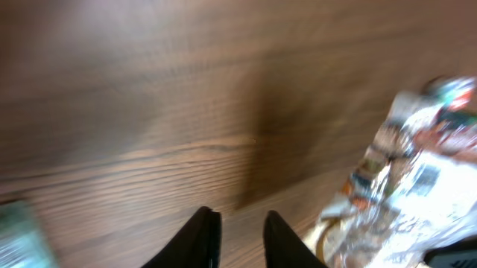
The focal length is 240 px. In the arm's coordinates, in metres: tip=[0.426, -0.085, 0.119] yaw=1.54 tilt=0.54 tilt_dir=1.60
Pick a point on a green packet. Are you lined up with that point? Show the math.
Green packet: pixel (21, 231)
Going straight down, the gripper lands at: (155, 119)
Gap right in the picture ~ -0.098 m
Gap up in the picture ~ -0.054 m
Picture right, in the arm's axes = (cos(yaw), sin(yaw)) = (cos(1.54), sin(1.54)) = (0.031, 1.000)
Picture up, in the arm's axes = (-sin(yaw), cos(yaw)) = (-1.000, 0.031)
Move = gap right * picture right + gap up * picture up = -0.098 * (0.031, 1.000) + (-0.054) * (-1.000, 0.031) = (0.051, -0.100) m
Target = tip + move = (0.426, -0.085) + (0.051, -0.100) = (0.477, -0.185) m
Length of the move = sqrt(0.051**2 + (-0.100)**2) = 0.112 m
Lined up (within 0.02 m)? 0.112 >= 0.02, so no
